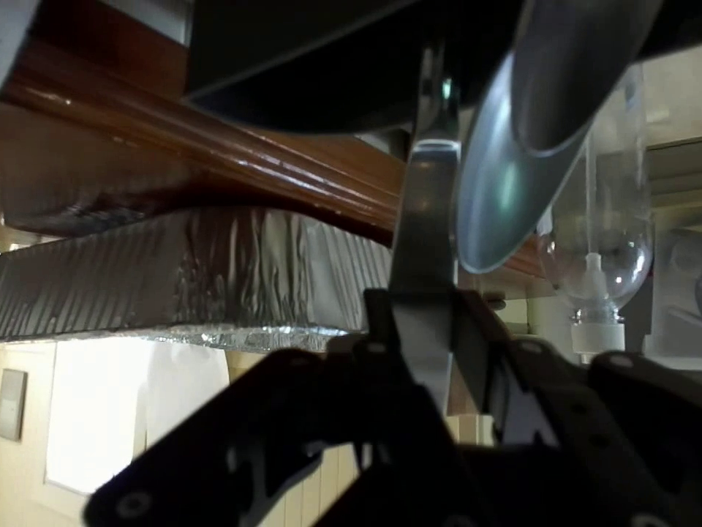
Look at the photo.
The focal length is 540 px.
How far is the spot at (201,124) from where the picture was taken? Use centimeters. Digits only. 19.3
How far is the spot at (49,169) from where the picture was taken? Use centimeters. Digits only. 20.6
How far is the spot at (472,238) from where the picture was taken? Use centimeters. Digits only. 12.1
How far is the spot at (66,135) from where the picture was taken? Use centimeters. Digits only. 17.4
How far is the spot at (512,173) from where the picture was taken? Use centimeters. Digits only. 11.6
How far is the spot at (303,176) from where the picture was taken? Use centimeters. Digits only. 24.6
